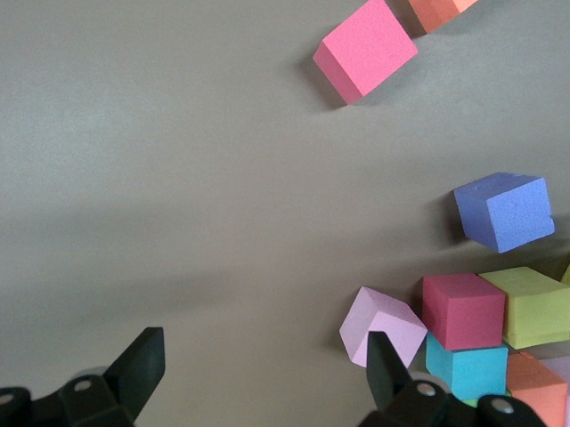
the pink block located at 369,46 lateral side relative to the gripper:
right
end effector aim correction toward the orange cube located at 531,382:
right: 28 cm; down: 14 cm
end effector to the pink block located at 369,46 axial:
14 cm
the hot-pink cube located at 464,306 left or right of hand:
right
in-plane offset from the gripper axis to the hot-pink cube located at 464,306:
right: 19 cm; down: 4 cm
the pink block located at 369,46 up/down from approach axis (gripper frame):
up: 20 cm
